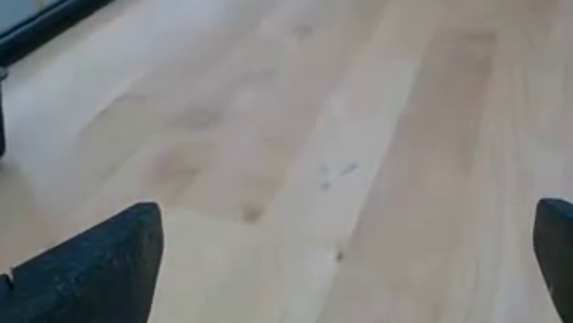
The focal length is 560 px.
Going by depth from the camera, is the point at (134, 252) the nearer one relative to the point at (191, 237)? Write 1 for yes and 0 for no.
1
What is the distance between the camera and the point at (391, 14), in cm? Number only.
46.2
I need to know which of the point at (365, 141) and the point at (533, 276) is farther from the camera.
point at (365, 141)
